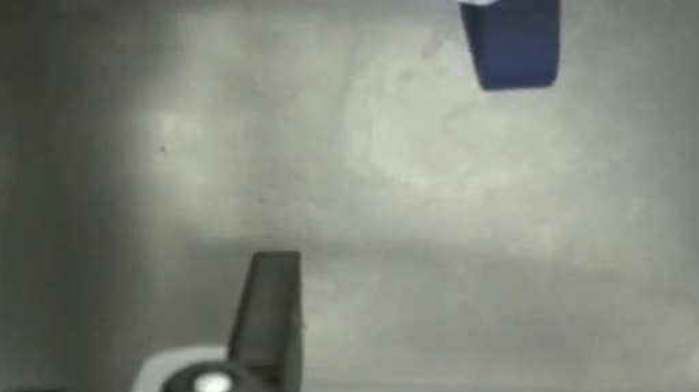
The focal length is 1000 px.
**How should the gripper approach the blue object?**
Slowly, with a gentle grip

**Ranking the point at [107, 67] and the point at [481, 322] by distance from the camera, which comes out farther? Answer in a sentence.**
When the point at [107, 67] and the point at [481, 322] are compared by camera distance, the farther is the point at [481, 322].

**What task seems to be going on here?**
Unclear, perhaps reaching for an object

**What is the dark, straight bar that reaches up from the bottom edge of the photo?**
It looks like a finger of the gripper.

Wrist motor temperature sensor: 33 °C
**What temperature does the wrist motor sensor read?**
33 °C

